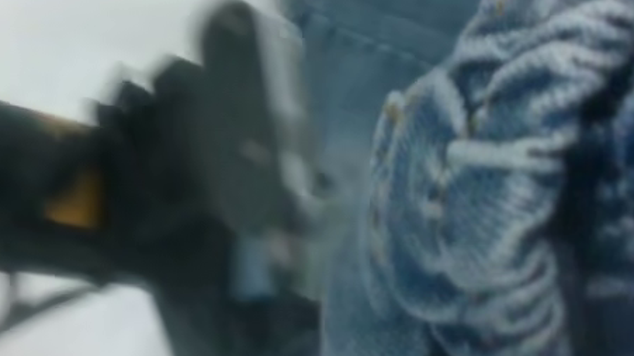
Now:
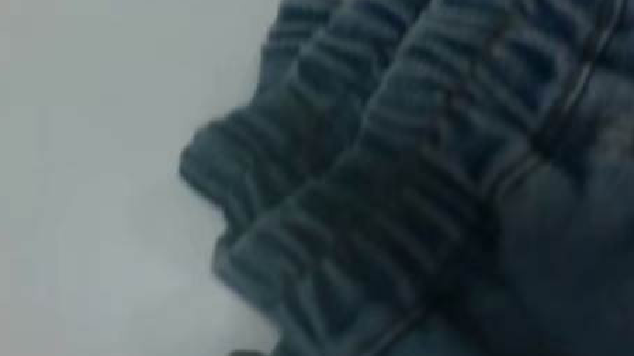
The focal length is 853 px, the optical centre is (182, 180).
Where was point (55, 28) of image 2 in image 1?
[86, 106]
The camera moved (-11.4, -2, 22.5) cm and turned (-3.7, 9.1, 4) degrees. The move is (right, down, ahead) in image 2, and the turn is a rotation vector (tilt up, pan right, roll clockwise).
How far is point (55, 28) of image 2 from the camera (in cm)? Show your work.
In image 1: (86, 106)
Lens distortion: small
Without the rotation = (86, 106) rotated by (3.7, -9.1, -4) degrees = (-63, 59)
Parallax in x = -63 - 55 = -118 px
Pixels from centre = -63 - 182 = -245 px
Depth = (focal length * move right - pixels from centre * move ahead) / parallax = (853 * (-11.4) - (-245) * 22.5) / (-118) = (-9724.2 - (-5512.5)) / (-118) = -4211.7 / (-118) = 35.7 cm
